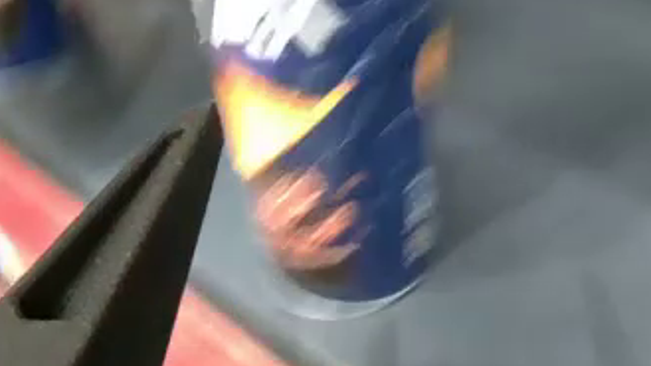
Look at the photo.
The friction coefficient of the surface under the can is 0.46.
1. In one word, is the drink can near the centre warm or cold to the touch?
Can't tell; a photo doesn't show its temperature.
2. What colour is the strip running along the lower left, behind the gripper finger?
Red or pinkish red
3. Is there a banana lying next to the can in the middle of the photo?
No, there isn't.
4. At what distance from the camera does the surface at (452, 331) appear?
0.237 m from the camera.
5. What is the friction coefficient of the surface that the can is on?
The surface's friction coefficient is 0.46.
